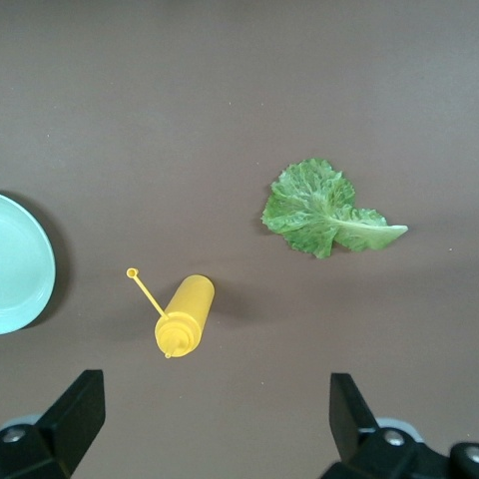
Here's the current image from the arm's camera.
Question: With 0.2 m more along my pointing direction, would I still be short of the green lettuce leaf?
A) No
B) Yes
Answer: B

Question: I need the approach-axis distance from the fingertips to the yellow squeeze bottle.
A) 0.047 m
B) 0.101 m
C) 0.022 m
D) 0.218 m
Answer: D

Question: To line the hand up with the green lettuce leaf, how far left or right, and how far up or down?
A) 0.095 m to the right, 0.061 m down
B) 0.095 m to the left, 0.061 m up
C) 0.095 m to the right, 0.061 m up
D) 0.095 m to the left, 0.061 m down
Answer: C

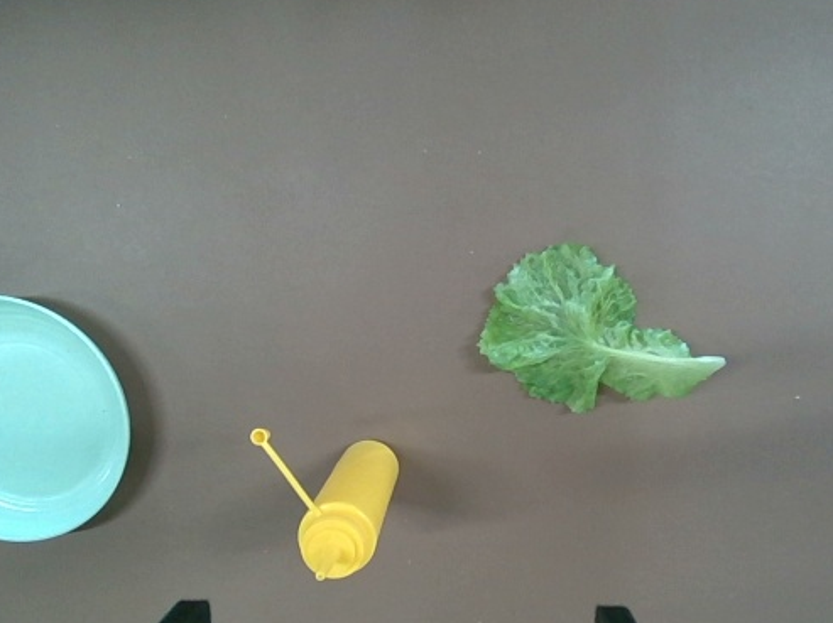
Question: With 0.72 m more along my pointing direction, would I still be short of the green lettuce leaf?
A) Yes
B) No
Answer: B

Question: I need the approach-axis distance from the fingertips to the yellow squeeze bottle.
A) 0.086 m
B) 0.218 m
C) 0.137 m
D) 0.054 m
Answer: B

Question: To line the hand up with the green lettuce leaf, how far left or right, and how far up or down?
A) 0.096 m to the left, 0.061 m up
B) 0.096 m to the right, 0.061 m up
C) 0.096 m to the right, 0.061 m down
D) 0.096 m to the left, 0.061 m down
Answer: B

